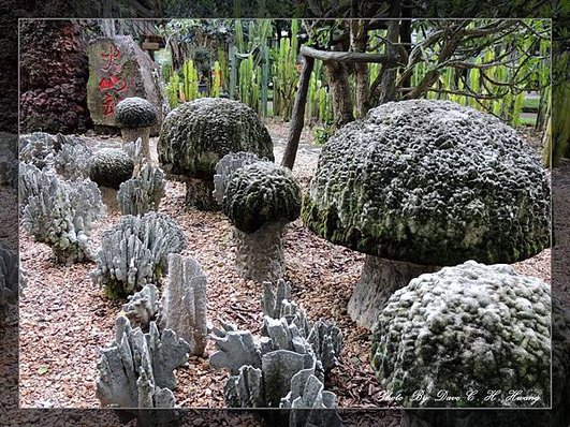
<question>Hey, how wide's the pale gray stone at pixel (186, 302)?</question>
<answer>Around 0.7 ft across.</answer>
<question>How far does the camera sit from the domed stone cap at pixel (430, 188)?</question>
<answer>14.1 ft from the camera.</answer>
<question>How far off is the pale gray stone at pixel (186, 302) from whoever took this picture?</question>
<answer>The depth is 14.0 ft.</answer>
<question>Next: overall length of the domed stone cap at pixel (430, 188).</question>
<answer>Probably 3.6 ft.</answer>
